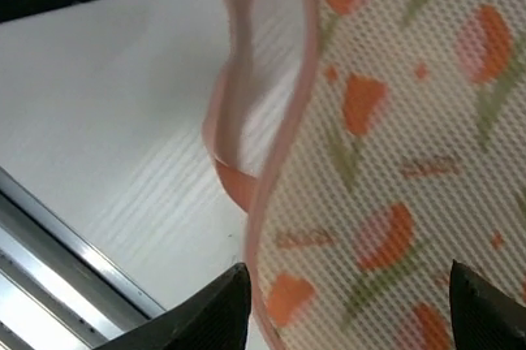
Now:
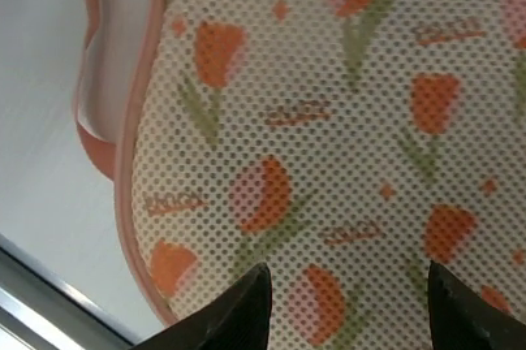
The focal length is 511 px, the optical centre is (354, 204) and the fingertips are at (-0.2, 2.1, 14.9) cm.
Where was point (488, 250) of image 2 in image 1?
out of view
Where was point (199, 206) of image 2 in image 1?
[327, 242]
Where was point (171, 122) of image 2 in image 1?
[315, 164]
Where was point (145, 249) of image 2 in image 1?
[265, 279]
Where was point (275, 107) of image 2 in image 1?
[410, 158]
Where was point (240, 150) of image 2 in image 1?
[373, 195]
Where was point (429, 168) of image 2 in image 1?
out of view
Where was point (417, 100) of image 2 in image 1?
out of view
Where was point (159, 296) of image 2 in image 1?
[270, 324]
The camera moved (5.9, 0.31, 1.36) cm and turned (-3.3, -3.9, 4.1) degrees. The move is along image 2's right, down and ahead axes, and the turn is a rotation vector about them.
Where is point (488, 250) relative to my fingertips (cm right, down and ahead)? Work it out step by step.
Match in image 1: out of view, so can't triangulate
Estimated depth ≈ 18.7 cm
Right of the camera = (x − centre x) × depth / focal length = (488 − 354) × 18.7 / 511 = 4.9 cm
Down from the camera = (y − centre y) × depth / focal length = (250 − 204) × 18.7 / 511 = 1.7 cm
Offset = (right, down, depth) − fingertips = (4.9, 1.7, 18.7) − (-0.2, 2.1, 14.9) = (5.1, -0.4, 3.8) cm
Is that point where the fingertips would close? no
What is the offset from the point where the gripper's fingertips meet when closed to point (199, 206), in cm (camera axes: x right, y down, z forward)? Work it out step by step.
Match in image 1: (327, 242)
Lens distortion: small
Corrected for the turn = (327, 242) rotated by (3.3, 3.9, -4.1) degrees = (364, 213)
Parallax in x = 364 − 199 = 165 px
Pixels from centre = 364 − 354 = 10 px
Depth = (focal length × move right − pixels from centre × move ahead) / parallax = (511 × 5.9 − 10 × 1.36) / 165 = (3014.9 − 13.6) / 165 = 3001.3 / 165 = 18.2 cm
Right of the camera = (x − centre x) × depth / focal length = (199 − 354) × 18.2 / 511 = -5.5 cm
Down from the camera = (y − centre y) × depth / focal length = (206 − 204) × 18.2 / 511 = 0.1 cm
Offset = (right, down, depth) − fingertips = (-5.5, 0.1, 18.2) − (-0.2, 2.1, 14.9) = (-5.3, -2.0, 3.3) cm
Is that point where the fingertips would close? no
